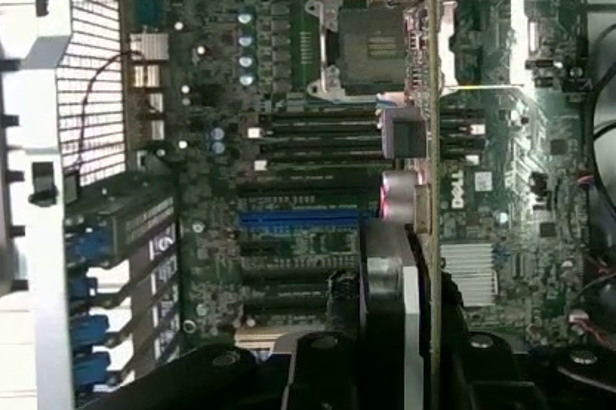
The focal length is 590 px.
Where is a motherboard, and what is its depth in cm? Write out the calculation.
Location: (274, 80)
Edges: (142, 128), (580, 126)
Size in the image = √((580 - 142)² + (128 - 126)²) = 438 px
Real size ≈ 29.6 cm
Depth = focal length · real size / size in the image = 590 · 29.6 / 438 = 39.9 cm
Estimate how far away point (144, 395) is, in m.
0.088
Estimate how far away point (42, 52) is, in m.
0.253
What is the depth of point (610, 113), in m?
0.411
